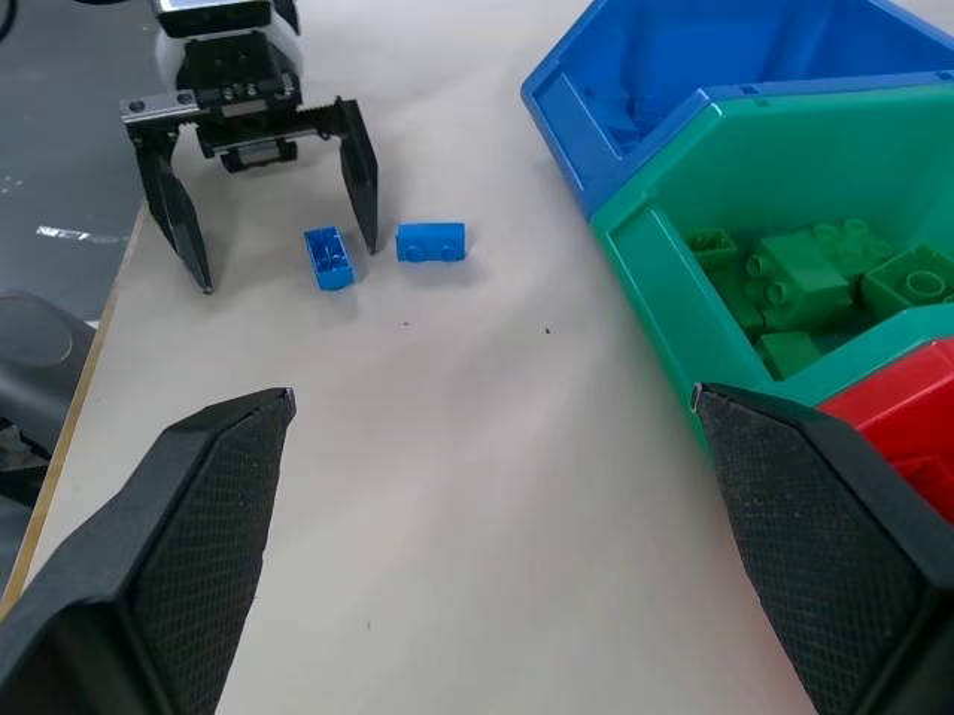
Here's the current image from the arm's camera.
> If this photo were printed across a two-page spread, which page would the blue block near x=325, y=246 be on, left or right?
left
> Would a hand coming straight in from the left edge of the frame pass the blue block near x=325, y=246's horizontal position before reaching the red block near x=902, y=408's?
yes
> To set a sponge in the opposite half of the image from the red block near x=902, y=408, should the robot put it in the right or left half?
left
